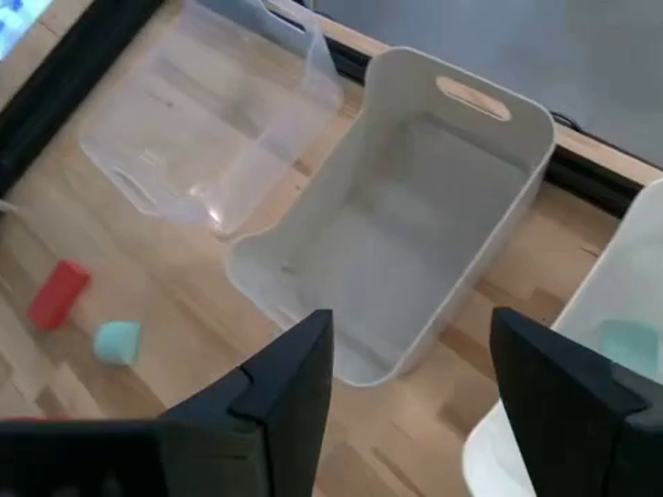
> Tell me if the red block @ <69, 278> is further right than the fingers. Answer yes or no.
no
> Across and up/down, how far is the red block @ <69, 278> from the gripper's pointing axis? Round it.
30 centimetres to the left, then 12 centimetres down
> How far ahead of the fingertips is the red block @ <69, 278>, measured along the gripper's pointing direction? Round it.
29 centimetres
